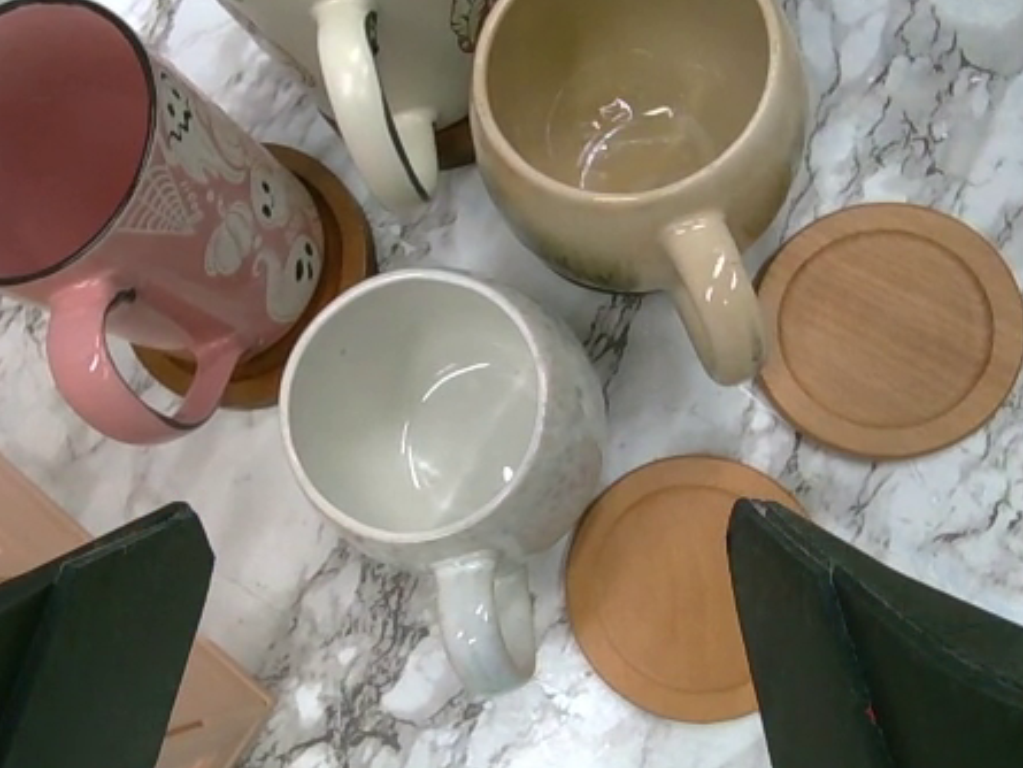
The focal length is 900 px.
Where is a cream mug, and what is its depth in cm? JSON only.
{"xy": [442, 408], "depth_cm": 32.7}
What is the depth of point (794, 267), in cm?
31.7
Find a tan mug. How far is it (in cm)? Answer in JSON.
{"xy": [642, 86], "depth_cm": 32.0}
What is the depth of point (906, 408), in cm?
30.2
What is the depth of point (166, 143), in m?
0.247
